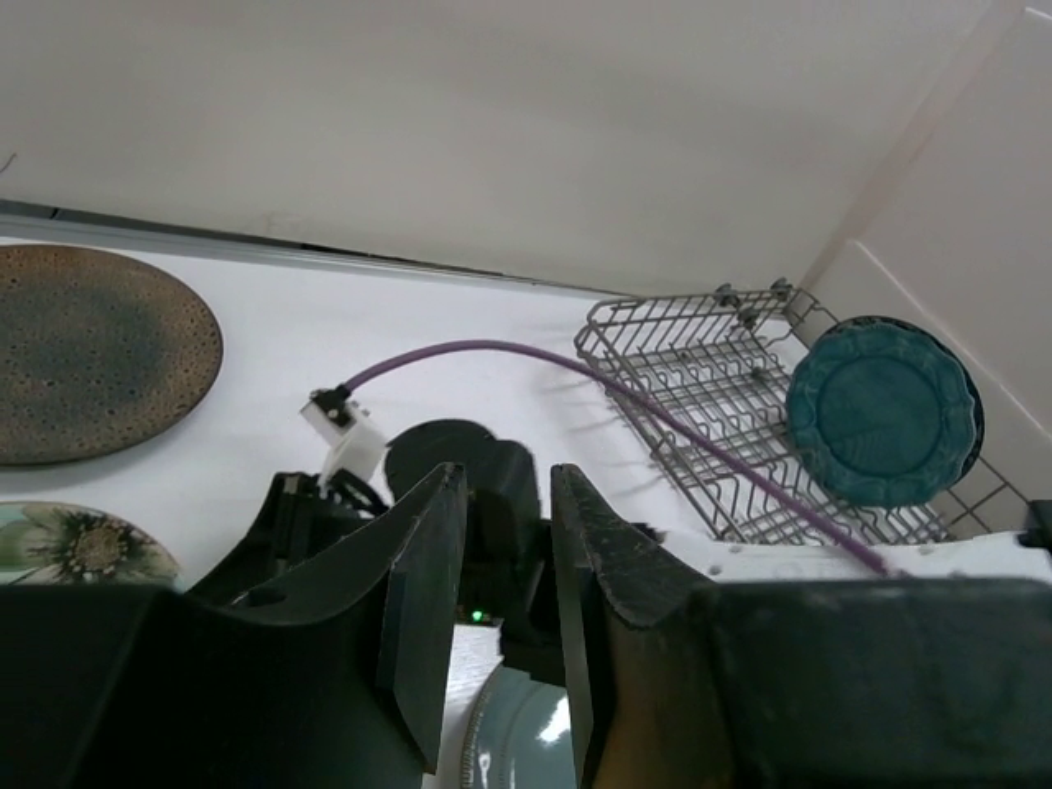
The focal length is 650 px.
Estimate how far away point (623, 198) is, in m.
0.82
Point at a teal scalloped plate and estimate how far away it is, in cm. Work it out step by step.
Position in the image: (885, 426)
Opposite edges: (817, 342), (946, 487)
Apparent span = sqrt((946 - 817)^2 + (487 - 342)^2) = 194 px
Actual span ≈ 20.4 cm
Distance from the camera = focal length * actual span / apparent span = 650 * 20.4 / 194 = 68.4 cm
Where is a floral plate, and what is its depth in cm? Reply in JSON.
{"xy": [53, 543], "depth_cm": 40.3}
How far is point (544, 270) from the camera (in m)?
0.87
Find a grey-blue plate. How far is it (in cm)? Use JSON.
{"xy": [516, 743], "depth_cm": 43.2}
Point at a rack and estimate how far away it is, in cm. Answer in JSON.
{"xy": [714, 354], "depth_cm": 86.8}
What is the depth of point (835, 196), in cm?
93.1
